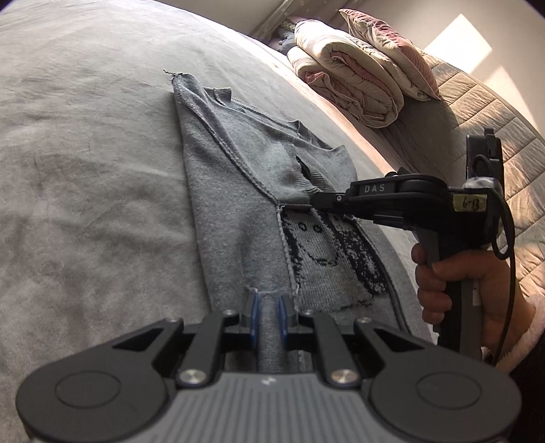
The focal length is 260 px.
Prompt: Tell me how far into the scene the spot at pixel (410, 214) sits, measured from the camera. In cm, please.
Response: 18.7 centimeters

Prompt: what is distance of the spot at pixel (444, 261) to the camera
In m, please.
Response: 0.166 meters

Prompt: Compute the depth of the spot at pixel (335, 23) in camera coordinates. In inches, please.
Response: 71.1 inches

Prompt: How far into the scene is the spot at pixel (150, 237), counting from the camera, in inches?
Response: 6.1 inches

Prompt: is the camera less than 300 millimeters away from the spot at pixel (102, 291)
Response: Yes

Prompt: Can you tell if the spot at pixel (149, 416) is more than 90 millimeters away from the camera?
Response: No

